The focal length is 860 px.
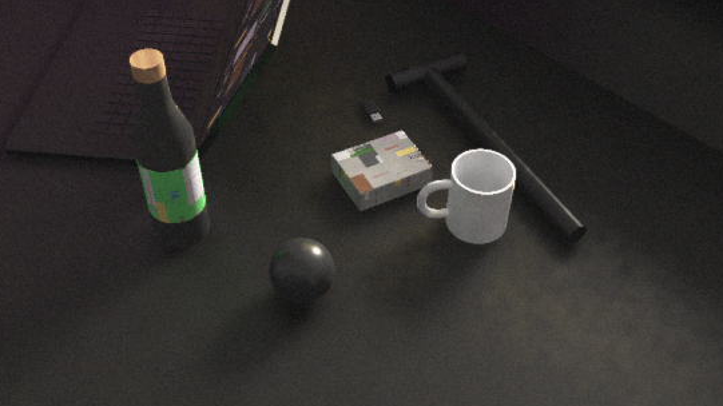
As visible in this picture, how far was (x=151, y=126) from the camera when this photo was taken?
82.8 cm

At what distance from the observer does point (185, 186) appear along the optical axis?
2.893 ft

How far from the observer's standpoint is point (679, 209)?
0.988 metres

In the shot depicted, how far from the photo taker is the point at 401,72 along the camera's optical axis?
1116mm

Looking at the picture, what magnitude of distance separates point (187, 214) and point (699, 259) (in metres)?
0.559

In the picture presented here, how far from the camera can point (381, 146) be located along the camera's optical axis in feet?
3.327

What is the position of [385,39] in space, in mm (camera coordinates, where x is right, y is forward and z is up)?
(34, 1211, 231)

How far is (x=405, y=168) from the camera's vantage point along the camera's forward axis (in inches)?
38.89

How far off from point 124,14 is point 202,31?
120mm

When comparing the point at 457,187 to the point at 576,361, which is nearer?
the point at 576,361

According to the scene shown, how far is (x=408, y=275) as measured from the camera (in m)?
0.916

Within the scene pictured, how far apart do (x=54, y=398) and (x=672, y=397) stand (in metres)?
0.587

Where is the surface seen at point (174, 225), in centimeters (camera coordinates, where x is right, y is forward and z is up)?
(-19.7, 91.5, -2.3)

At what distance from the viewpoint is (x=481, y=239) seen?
944 mm

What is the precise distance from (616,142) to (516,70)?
0.181m

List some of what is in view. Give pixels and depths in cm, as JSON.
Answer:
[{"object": "ball", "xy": [301, 270], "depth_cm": 84.4}, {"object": "bottle", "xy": [167, 156], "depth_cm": 84.5}, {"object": "box", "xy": [381, 170], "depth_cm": 98.6}, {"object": "mug", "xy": [471, 206], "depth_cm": 90.9}]

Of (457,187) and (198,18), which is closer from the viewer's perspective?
(457,187)
